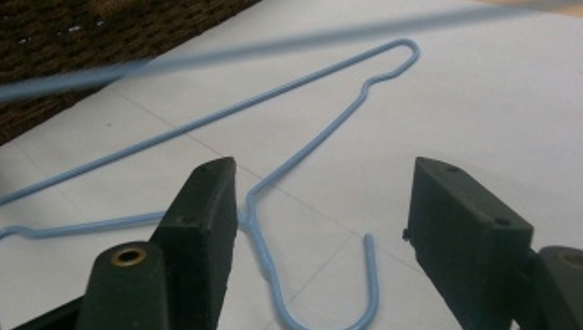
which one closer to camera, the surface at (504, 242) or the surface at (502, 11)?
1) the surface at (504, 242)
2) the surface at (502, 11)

1) the surface at (504, 242)

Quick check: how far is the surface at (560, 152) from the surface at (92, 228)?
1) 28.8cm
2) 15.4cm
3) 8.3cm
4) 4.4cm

1) 28.8cm

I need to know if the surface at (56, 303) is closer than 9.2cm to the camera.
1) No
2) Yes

1) No

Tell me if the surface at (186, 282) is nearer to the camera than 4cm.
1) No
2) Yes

1) No

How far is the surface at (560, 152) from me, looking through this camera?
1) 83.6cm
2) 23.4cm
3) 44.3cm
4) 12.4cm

2) 23.4cm

